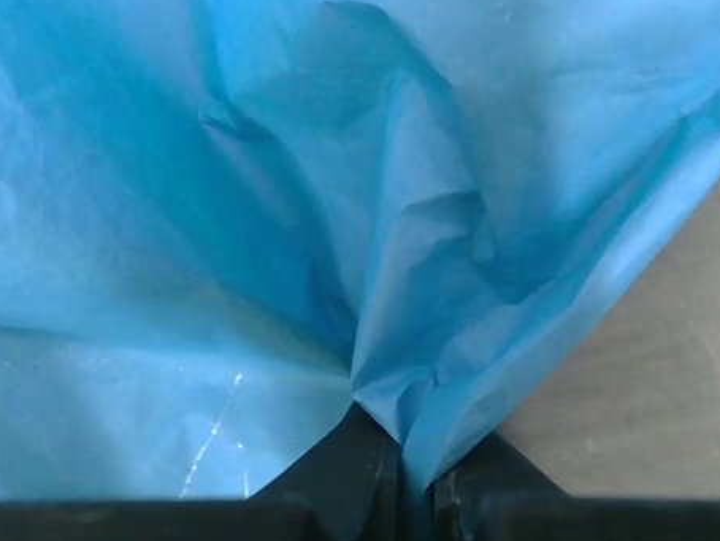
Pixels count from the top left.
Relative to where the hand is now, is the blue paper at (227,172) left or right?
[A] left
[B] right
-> A
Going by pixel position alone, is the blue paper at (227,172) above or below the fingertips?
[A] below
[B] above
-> B
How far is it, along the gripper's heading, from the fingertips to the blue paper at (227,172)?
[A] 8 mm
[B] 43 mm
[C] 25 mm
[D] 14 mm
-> C
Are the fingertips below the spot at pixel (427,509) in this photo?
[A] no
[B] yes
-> A
